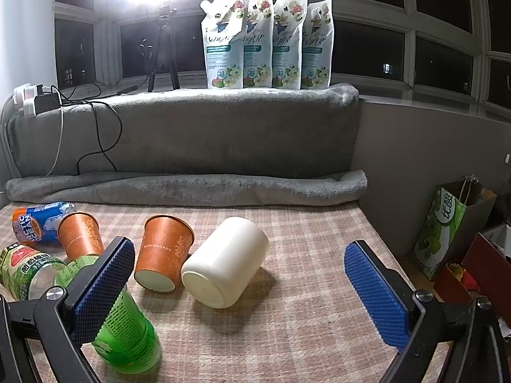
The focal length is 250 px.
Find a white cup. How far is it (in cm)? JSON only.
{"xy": [226, 262], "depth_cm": 24.7}
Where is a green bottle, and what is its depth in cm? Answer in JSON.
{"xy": [124, 328], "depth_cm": 16.1}
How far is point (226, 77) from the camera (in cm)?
52.3
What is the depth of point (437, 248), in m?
0.481
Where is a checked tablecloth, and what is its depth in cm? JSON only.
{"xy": [278, 340], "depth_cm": 21.5}
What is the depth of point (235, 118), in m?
0.447
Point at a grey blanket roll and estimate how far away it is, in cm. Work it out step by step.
Position in the image: (187, 189)
Endpoints: (186, 174), (186, 206)
Size in pixels = 206 - 174 = 32 px
True size ≈ 6.0 cm
Depth = focal length × true size / size in pixels = 250 × 6.0 / 32 = 46.9 cm
